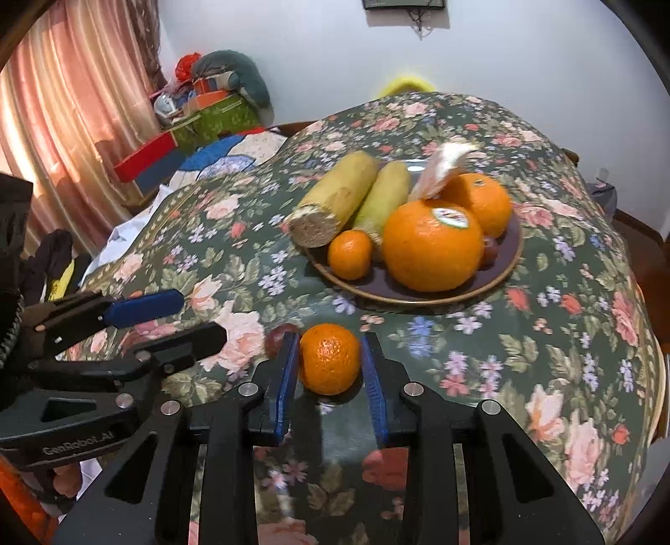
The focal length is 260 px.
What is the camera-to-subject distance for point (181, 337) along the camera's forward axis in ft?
0.341

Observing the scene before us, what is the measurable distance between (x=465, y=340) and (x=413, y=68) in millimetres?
1409

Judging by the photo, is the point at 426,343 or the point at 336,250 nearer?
the point at 426,343

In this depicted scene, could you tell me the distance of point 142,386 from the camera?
0.073m

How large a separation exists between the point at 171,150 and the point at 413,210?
3.712 feet

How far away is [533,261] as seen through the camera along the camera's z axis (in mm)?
163

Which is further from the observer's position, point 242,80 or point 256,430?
point 242,80

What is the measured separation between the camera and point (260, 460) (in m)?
0.110

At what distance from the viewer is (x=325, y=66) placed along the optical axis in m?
1.093

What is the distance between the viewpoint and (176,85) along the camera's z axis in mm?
1205

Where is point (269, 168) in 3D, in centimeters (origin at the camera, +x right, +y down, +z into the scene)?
(-8.5, -16.1, 35.3)

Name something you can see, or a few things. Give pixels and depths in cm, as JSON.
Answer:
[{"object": "dark green floral cloth", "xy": [544, 335], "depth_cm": 12.3}, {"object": "shallow brown glazed plate", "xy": [508, 269], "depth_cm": 14.6}]

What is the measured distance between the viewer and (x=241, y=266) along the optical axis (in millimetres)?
218

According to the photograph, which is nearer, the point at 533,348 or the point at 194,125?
the point at 533,348

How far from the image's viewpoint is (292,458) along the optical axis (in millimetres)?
111

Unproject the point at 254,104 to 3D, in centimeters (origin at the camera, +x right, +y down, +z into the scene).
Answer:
(-46.3, -111.5, 134.5)

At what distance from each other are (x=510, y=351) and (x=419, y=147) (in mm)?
365

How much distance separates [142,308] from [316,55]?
155.3 cm
